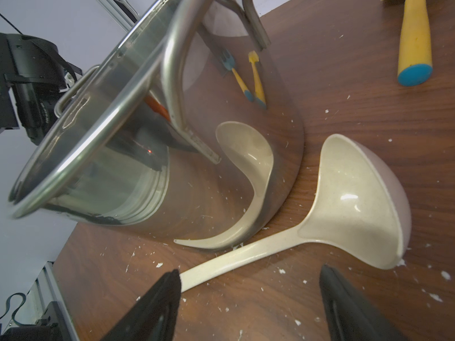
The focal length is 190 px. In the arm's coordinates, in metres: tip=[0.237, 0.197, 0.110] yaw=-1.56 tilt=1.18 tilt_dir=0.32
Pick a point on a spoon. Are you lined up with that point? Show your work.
Spoon: at (359, 217)
Going straight down, the gripper lands at: (308, 295)
Error right in the picture: about 0.054 m
Error up in the picture: about 0.042 m
Picture right, in the arm's axes = (cos(yaw), sin(yaw)) = (cos(-1.56), sin(-1.56)) = (0.011, -1.000)
Picture up, in the arm's axes = (-sin(yaw), cos(yaw)) = (1.000, 0.011)
Move = error right * picture right + error up * picture up = 0.054 * (0.011, -1.000) + 0.042 * (1.000, 0.011) = (0.043, -0.054) m
Target = tip + move = (0.237, 0.197) + (0.043, -0.054) = (0.280, 0.143) m
Length of the move = sqrt(0.043^2 + (-0.054)^2) = 0.069 m
Lined up (within 0.02 m)? 0.069 >= 0.02, so no
